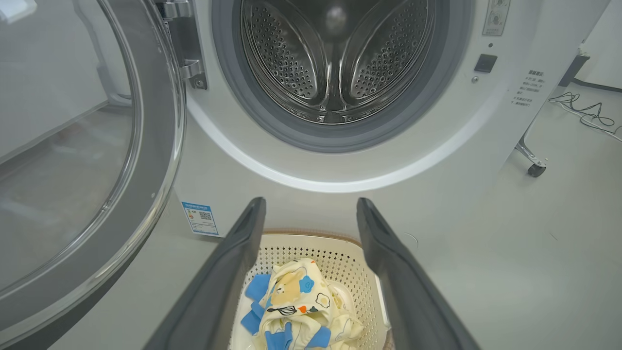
1. The clothes near x=296, y=301 nearer to the lens than the basket near x=347, y=257?
Yes.
2. Do you think the spot at x=431, y=192 or the spot at x=142, y=213 is closer to the camera?
The spot at x=142, y=213.
3. What depth does the camera see the spot at x=522, y=148 at?
Approximately 96.0cm.
4. Camera distance of the spot at x=273, y=207?
Approximately 47.8cm.
5. If I drew a straight line from the basket near x=347, y=257 to the clothes near x=296, y=301, how long would it be?
Approximately 13.0cm.
6. The spot at x=264, y=288 farther than the spot at x=304, y=335 by?
Approximately 13.3cm.
7. Estimate the distance that separates the spot at x=208, y=17 and the spot at x=264, y=288.
Approximately 47.8cm.
